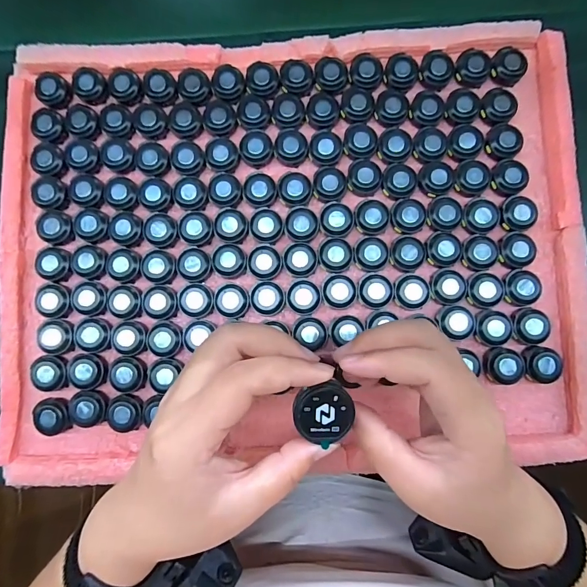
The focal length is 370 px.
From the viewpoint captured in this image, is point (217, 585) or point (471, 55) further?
point (471, 55)

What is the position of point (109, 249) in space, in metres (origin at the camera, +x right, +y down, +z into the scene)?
(-0.161, -0.039, 0.333)

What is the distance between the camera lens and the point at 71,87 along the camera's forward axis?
1.134ft

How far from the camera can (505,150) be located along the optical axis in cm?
31.1

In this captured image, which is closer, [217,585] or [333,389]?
[333,389]

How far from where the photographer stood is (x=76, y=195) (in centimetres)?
33.1

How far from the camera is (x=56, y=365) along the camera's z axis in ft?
1.035

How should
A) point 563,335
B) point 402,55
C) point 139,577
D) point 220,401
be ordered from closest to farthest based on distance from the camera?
1. point 220,401
2. point 139,577
3. point 563,335
4. point 402,55

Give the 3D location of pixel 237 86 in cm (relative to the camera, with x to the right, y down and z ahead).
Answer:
(-4.9, -18.3, 33.4)

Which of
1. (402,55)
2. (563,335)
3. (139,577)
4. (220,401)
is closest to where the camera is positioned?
(220,401)

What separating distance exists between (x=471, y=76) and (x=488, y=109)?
34 millimetres

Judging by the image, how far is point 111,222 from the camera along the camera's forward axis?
329mm

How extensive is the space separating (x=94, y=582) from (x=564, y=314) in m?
0.371

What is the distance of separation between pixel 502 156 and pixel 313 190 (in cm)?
16.4

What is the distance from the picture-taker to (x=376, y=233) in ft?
1.036

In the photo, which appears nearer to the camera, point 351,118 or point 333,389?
point 333,389

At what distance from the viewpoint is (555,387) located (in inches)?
11.70

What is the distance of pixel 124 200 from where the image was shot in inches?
13.00

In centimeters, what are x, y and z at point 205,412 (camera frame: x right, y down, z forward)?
(-3.7, 5.1, 15.7)

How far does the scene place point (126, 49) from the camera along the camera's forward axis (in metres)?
0.343

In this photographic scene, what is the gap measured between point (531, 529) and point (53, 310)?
37.6 centimetres

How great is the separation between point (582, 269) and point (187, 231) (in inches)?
13.01

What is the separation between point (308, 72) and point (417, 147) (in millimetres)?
117
